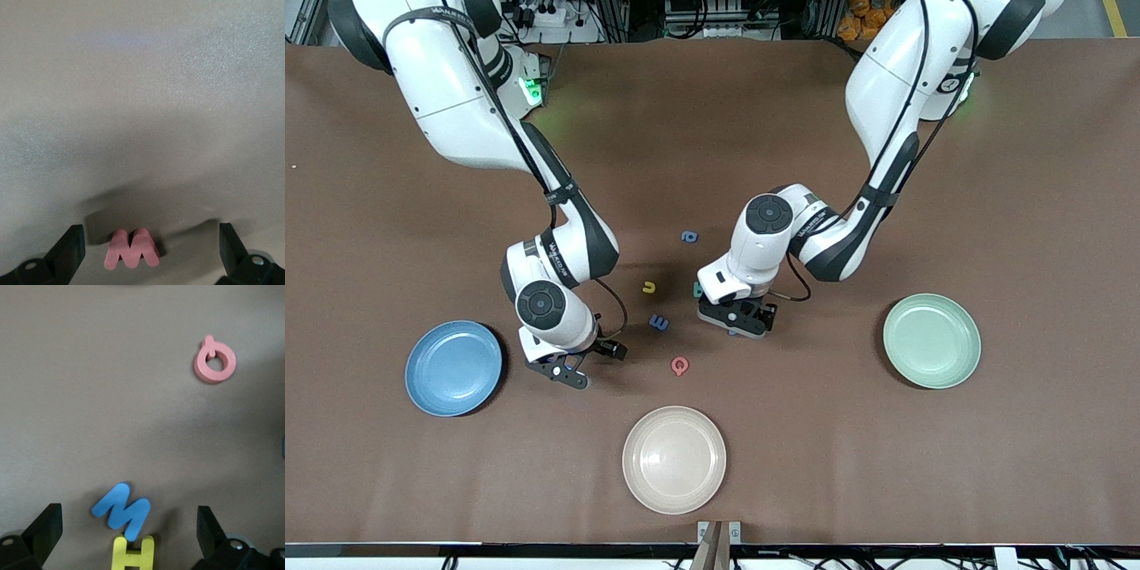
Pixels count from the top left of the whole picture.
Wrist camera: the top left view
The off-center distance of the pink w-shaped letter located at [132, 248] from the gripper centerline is 12 mm to the left.
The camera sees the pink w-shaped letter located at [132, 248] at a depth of 145 mm.
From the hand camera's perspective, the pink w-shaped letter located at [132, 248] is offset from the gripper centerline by 5 mm down.
